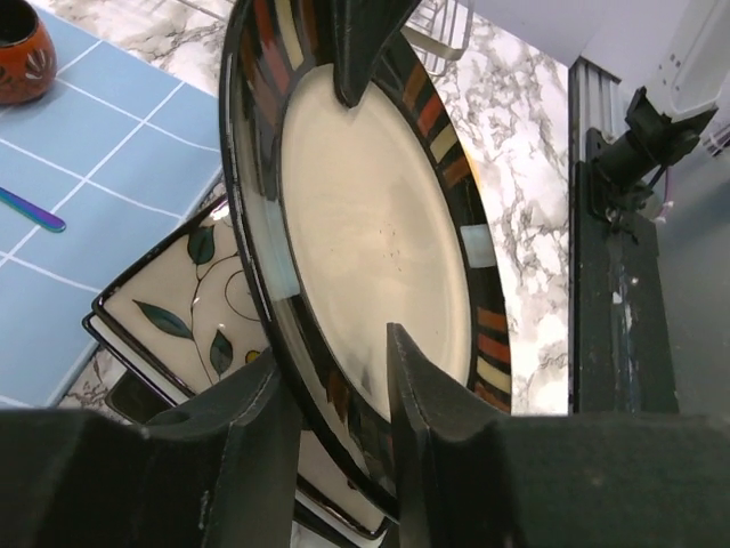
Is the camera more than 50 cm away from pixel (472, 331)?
no

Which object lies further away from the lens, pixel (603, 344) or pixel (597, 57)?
That would be pixel (597, 57).

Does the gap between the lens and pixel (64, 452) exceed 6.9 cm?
no

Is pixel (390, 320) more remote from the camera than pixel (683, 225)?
no

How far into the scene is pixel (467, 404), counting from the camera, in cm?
About 8.1 cm from the camera.

